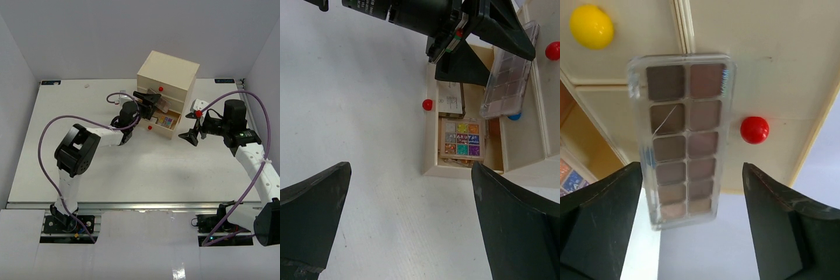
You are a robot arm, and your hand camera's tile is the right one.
Operator: Does the red knob at x=754, y=129 stretch wider than 50 millimeters? Return a boolean.
Robot: false
Operator: Could you tell me how far apart the red knob at x=754, y=129 and the yellow knob at x=591, y=26 really are? Give it in millimeters.
Robot: 108 millimeters
Operator: distance camera the red knob at x=754, y=129
Give it in millimeters.
Robot: 152 millimeters
